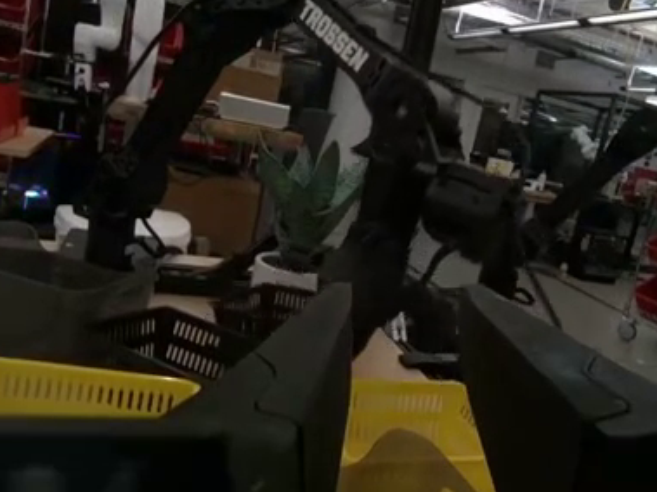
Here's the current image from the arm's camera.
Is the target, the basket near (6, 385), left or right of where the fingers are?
left
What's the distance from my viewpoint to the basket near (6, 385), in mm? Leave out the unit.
371
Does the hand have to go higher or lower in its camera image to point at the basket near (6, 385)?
down
